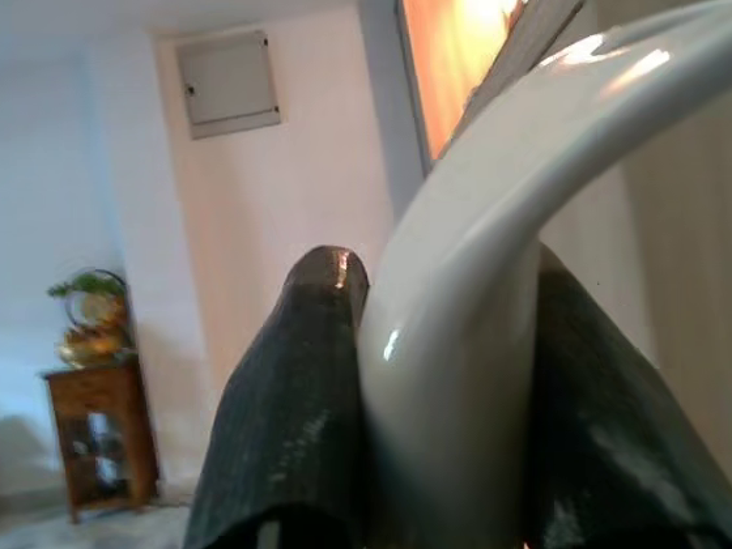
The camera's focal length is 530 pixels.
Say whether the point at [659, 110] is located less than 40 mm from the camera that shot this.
No
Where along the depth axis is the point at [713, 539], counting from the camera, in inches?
The camera is 3.1 in from the point at [713, 539].
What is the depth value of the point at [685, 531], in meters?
The point at [685, 531] sits about 0.081 m away.
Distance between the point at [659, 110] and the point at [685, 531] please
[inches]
Approximately 2.5 in.
